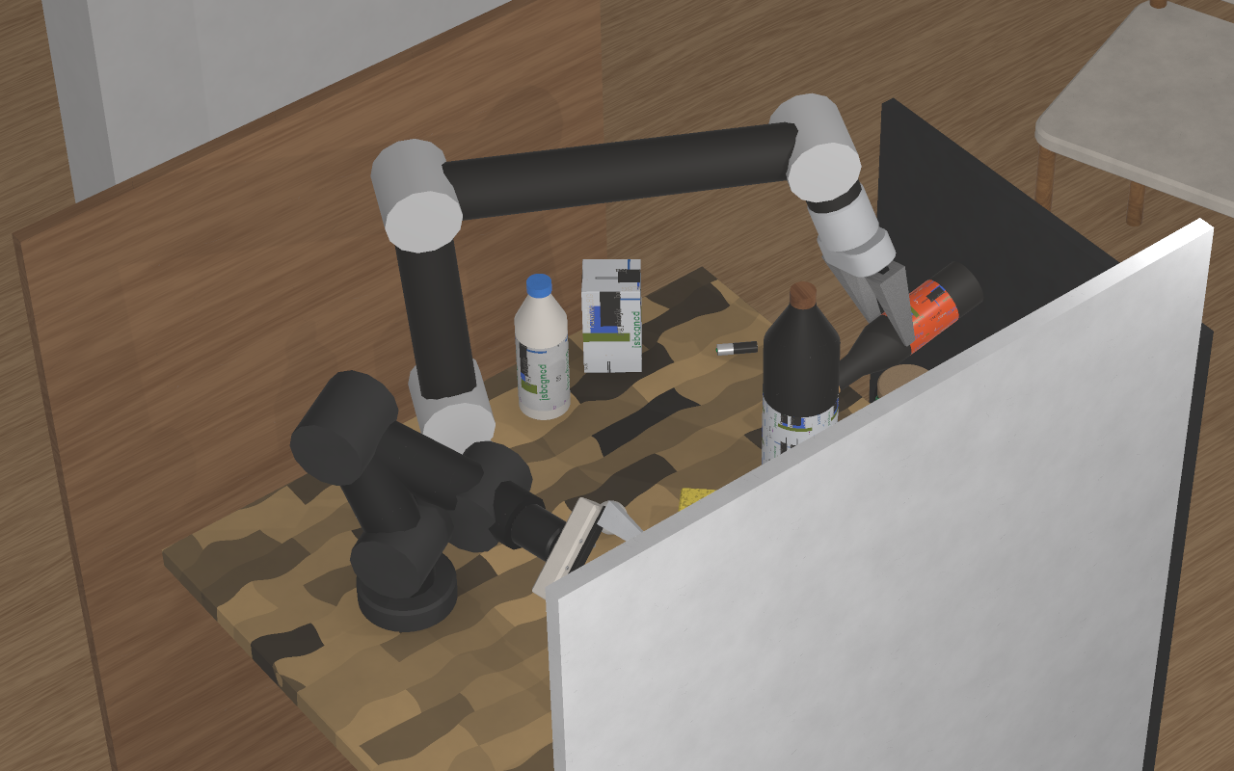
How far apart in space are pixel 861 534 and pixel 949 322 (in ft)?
2.48

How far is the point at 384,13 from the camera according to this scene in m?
5.34

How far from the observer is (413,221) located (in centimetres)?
366.3

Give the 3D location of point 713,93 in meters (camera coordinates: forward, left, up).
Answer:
(6.020, -0.174, 0.523)

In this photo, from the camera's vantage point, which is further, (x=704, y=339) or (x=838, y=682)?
(x=704, y=339)

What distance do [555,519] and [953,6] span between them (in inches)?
104.75

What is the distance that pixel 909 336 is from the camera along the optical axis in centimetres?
397.2

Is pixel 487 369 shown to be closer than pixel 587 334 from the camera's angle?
No

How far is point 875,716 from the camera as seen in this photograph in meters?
3.52

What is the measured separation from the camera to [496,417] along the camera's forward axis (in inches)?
161.08

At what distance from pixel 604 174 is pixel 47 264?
667 millimetres

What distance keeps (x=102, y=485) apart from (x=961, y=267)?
1088mm

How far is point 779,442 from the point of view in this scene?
3.89 metres

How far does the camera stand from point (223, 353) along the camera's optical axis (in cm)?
414.9

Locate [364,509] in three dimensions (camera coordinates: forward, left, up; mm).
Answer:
(3744, 281, -138)

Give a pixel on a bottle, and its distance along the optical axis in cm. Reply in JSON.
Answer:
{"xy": [926, 319], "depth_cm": 399.0}

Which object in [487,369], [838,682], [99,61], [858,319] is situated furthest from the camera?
[858,319]

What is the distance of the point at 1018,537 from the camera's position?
3499mm
